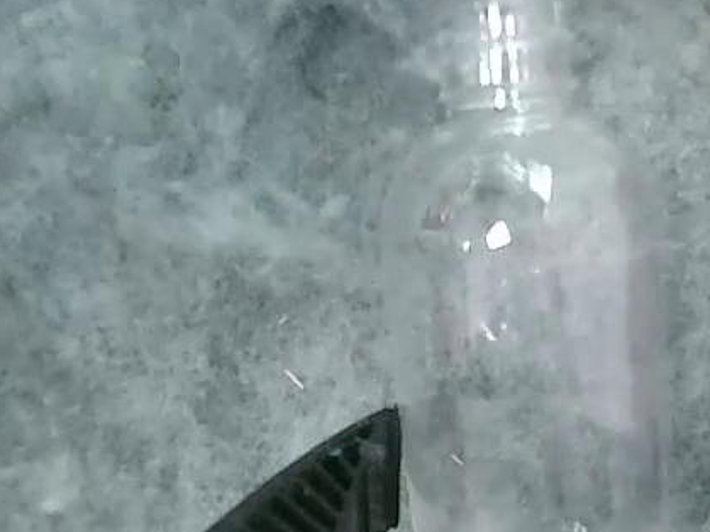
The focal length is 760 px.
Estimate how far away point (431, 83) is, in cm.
13.8
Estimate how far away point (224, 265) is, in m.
0.134
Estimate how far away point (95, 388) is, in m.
0.133
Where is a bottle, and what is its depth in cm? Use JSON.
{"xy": [517, 263], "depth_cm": 13.4}
